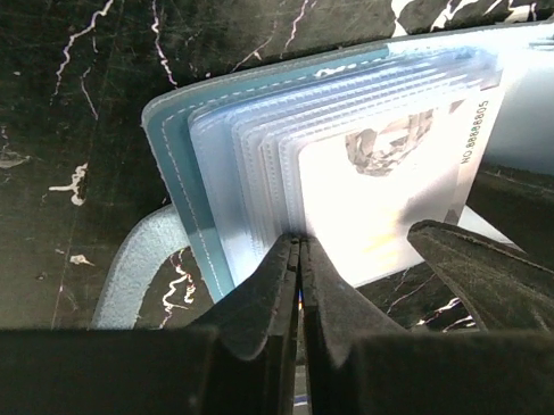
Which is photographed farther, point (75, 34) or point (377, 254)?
point (377, 254)

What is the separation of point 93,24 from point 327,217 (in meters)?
0.077

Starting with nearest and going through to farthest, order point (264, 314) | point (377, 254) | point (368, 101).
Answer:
1. point (264, 314)
2. point (368, 101)
3. point (377, 254)

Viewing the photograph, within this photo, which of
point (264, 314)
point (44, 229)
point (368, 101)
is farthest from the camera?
point (44, 229)

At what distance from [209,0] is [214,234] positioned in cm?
6.8

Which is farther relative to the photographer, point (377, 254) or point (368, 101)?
point (377, 254)

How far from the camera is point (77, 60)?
0.320 ft

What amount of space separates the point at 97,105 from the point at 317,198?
0.058 meters

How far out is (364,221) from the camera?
0.147m

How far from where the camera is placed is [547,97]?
132 mm

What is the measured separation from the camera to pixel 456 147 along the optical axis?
0.434 feet

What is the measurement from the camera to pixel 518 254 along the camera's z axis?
130 mm

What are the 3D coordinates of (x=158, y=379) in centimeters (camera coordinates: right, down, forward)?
(-0.8, 1.1, 3.3)

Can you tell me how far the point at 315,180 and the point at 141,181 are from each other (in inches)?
1.80

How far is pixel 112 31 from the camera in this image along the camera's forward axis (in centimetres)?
9.4

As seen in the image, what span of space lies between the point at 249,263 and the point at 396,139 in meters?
0.058

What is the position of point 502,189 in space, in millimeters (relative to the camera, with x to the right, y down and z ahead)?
(69, -6, 147)

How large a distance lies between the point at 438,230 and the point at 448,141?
0.092 feet

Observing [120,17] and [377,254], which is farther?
[377,254]

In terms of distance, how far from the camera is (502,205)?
15.2 cm

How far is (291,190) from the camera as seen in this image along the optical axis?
0.411 feet

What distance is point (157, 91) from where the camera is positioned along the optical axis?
108mm

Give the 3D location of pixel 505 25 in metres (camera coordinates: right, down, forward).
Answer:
(0.056, -0.044, 0.115)
